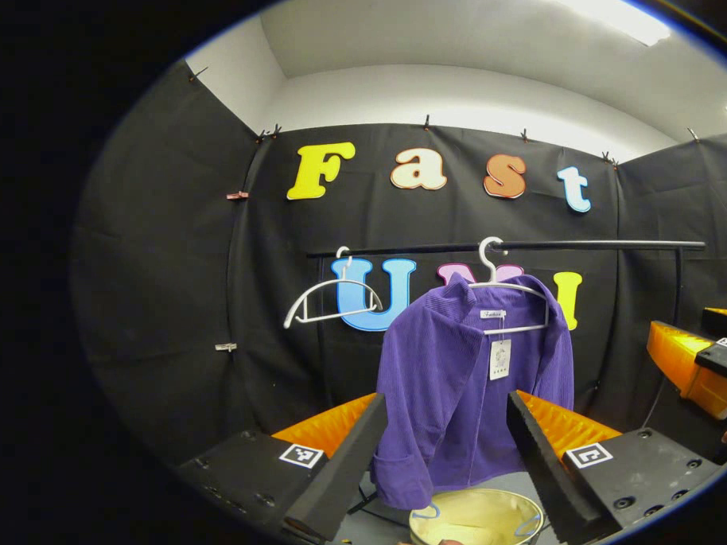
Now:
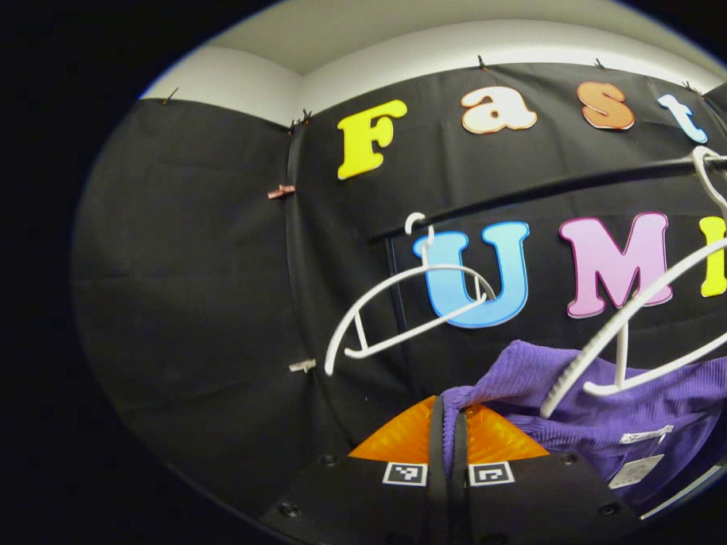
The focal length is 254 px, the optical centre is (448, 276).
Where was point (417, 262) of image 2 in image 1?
[335, 276]
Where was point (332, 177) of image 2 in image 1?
[281, 195]
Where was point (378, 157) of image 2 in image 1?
[321, 189]
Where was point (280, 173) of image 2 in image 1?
[241, 178]
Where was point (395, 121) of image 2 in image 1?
[343, 161]
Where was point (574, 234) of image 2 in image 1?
[447, 274]
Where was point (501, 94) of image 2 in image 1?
[428, 156]
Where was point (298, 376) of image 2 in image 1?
[222, 355]
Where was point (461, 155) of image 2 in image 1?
[382, 202]
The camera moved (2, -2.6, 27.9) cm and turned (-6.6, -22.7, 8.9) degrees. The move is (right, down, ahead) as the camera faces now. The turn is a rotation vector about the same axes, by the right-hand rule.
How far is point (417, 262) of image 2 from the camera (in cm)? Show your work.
In image 1: (335, 276)
Lens distortion: too large to triangulate
Depth ~ 73.2 cm
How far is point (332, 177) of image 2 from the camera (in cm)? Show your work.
In image 1: (281, 195)
Lens distortion: too large to triangulate
Depth ~ 77.1 cm
